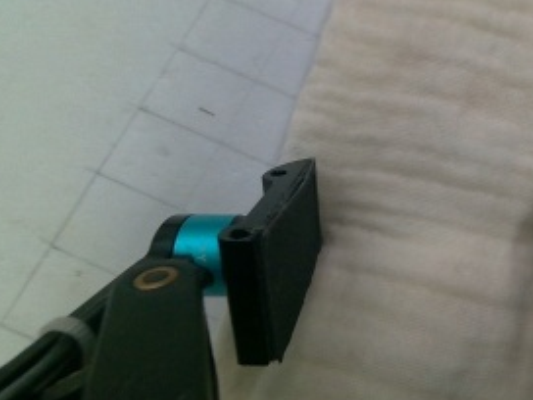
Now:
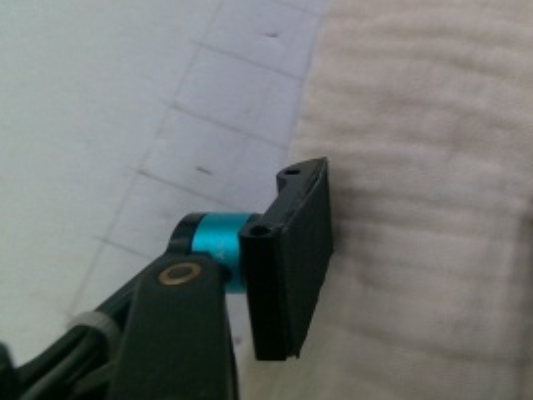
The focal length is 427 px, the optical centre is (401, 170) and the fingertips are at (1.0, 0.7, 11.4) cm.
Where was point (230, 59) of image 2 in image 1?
[241, 9]
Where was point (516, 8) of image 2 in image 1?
out of view
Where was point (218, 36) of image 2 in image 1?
out of view
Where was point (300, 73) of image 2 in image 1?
[310, 27]
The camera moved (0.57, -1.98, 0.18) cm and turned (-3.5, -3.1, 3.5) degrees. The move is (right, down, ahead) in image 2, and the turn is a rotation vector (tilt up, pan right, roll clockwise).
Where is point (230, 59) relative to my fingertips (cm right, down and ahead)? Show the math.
In image 1: (241, 9)
Lens distortion: small
Corrected for the turn = (241, 9) rotated by (3.5, 3.1, -3.5) degrees = (253, -9)
Parallax in y = -9 - 59 = -68 px
Pixels from centre = -9 - 170 = -179 px
Depth = (focal length * move down - pixels from centre * move ahead) / parallax = (427 * (-1.98) - (-179) * 0.18) / (-68) = (-845.46 - (-32.22)) / (-68) = -813.24 / (-68) = 12.0 cm
Right of the camera = (x - centre x) * depth / focal length = (230 - 401) * 12.0 / 427 = -4.8 cm
Down from the camera = (y - centre y) * depth / focal length = (59 - 170) * 12.0 / 427 = -3.1 cm
Offset = (right, down, depth) - fingertips = (-4.8, -3.1, 12.0) - (1.0, 0.7, 11.4) = (-5.8, -3.8, 0.6) cm
If I closed now, would that point be between the fingertips? no
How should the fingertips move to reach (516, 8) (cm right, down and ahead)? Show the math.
In image 1: out of view, so can't triangulate
Depth by eye ≈ 11.6 cm
Right of the camera = (x - centre x) * depth / focal length = (516 - 401) * 11.6 / 427 = 3.1 cm
Down from the camera = (y - centre y) * depth / focal length = (8 - 170) * 11.6 / 427 = -4.4 cm
Offset = (right, down, depth) - fingertips = (3.1, -4.4, 11.6) - (1.0, 0.7, 11.4) = (2.1, -5.1, 0.2) cm
If I closed now, would that point be between the fingertips? no
